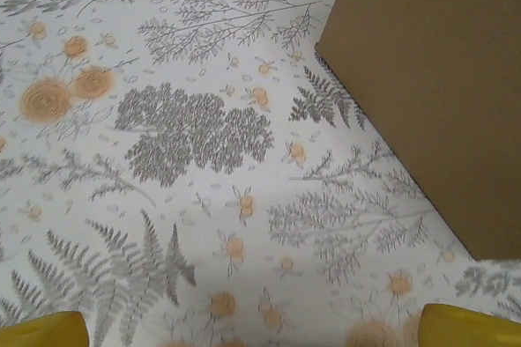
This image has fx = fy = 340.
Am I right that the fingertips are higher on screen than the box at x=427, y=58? no
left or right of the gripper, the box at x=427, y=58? right
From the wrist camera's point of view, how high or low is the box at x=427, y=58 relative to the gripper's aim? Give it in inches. up: 2.3 inches
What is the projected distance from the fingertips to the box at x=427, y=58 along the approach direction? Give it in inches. 6.1 inches
